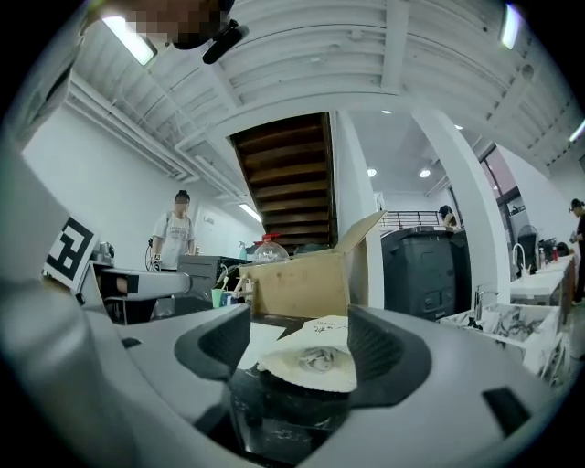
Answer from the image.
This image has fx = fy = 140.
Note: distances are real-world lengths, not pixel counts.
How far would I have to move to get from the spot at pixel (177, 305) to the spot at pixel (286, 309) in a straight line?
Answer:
About 572 mm apart.
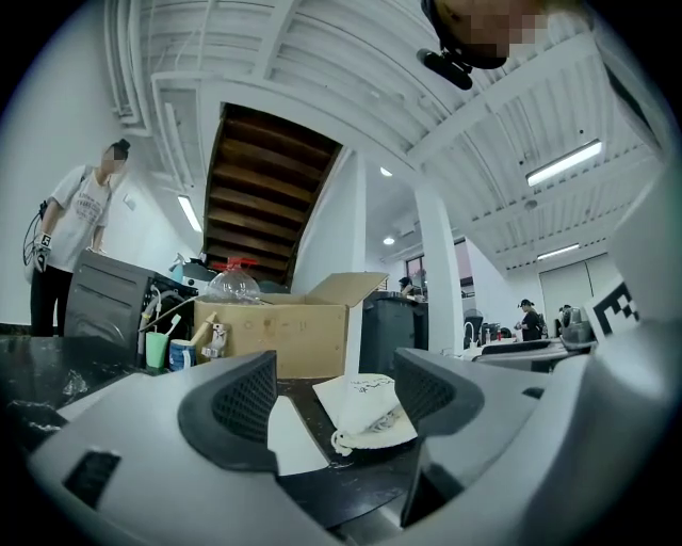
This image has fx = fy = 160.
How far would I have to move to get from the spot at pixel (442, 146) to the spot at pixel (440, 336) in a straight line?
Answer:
About 1800 mm apart.
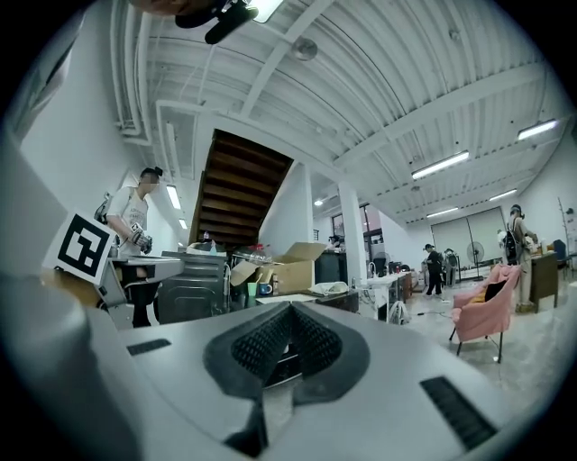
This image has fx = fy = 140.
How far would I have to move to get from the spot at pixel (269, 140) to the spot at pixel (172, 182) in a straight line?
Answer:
About 2126 mm apart.
